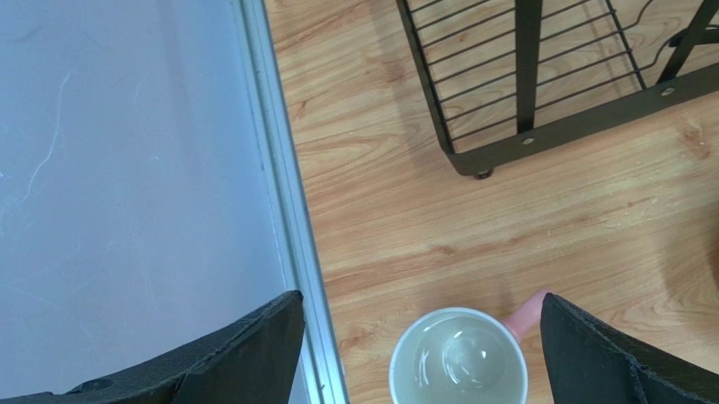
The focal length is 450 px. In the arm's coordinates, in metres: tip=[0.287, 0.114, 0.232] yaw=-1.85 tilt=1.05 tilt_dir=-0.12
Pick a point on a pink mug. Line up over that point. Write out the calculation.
Pink mug: at (458, 379)
Spot straight below the gripper: (475, 315)
Offset right in the image ≈ -0.027 m
Offset up in the image ≈ -0.048 m
Image right, in the arm's axes = (cos(yaw), sin(yaw)) = (cos(-1.85), sin(-1.85)) = (-0.276, -0.961)
Image up, in the arm's axes = (-sin(yaw), cos(yaw)) = (0.961, -0.276)
Move = offset right * image right + offset up * image up = -0.027 * (-0.276, -0.961) + (-0.048) * (0.961, -0.276) = (-0.039, 0.039) m
Target = tip + move = (0.287, 0.114) + (-0.039, 0.039) = (0.248, 0.153) m
Distance to move = sqrt((-0.039)^2 + 0.039^2) = 0.055 m
Already lined up (within 0.02 m)? 0.055 >= 0.02, so no
